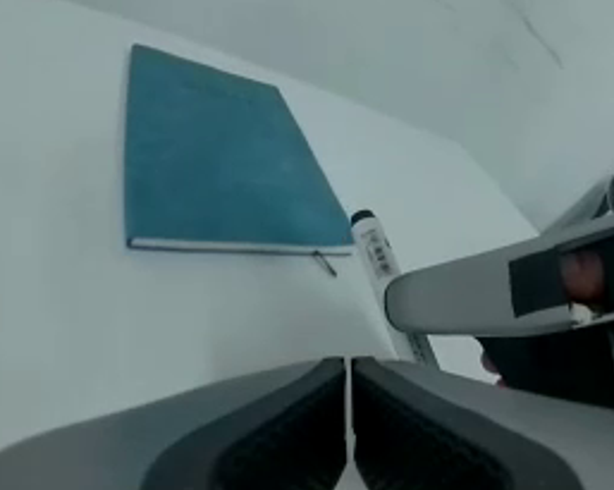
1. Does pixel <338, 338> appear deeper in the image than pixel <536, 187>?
No.
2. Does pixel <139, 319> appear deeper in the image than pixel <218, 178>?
No.
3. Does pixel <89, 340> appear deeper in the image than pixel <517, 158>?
No.
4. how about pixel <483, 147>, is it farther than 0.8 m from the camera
Yes.
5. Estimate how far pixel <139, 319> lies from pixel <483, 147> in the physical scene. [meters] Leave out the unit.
1.099
